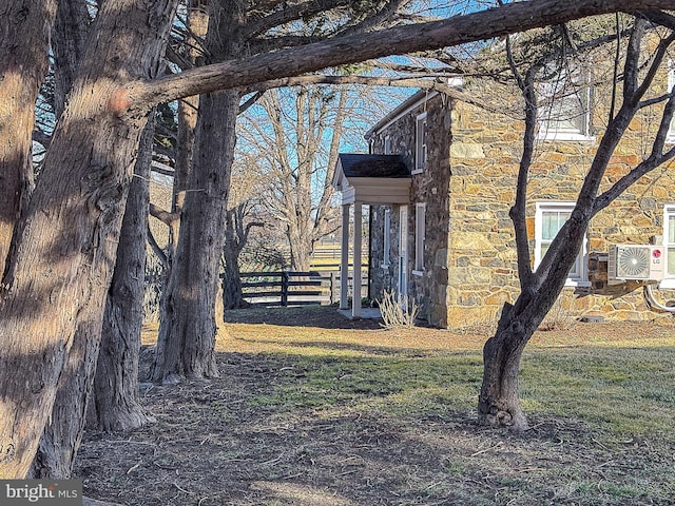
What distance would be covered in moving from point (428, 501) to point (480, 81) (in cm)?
634

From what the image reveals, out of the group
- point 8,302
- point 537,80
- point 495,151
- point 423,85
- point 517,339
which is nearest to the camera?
point 8,302

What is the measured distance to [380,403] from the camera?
6.24 m

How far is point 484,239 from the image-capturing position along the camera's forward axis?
12.3 metres

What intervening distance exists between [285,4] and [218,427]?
5.00m

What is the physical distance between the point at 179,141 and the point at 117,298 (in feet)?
17.8

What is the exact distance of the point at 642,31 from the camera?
4.82 metres

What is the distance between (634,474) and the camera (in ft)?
14.0

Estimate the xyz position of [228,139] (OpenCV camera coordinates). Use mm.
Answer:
(-1177, -1222, 7617)

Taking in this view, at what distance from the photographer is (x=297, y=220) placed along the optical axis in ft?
81.6

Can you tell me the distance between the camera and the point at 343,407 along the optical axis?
6.14 metres

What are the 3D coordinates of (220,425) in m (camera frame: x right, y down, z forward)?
(-0.94, 1.39, 5.68)

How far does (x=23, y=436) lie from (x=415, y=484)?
2275mm

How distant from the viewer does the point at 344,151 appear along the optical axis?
26.1 meters

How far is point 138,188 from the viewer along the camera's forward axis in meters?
5.44

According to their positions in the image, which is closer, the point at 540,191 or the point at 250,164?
the point at 540,191

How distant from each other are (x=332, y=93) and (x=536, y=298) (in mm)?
8808

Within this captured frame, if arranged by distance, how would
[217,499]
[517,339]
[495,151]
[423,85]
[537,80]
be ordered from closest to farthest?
[217,499], [517,339], [537,80], [423,85], [495,151]

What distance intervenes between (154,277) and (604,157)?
1294cm

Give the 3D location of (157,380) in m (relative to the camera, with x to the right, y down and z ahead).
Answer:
(-1.89, 1.33, 7.41)

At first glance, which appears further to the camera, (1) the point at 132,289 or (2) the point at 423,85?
(2) the point at 423,85

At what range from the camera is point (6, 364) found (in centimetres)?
271

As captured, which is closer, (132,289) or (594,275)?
(132,289)
